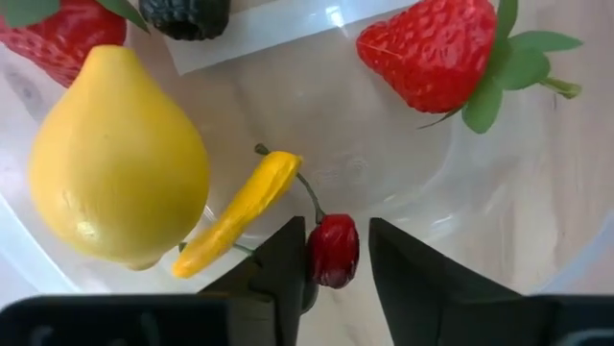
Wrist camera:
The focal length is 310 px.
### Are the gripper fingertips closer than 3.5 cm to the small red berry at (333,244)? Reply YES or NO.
YES

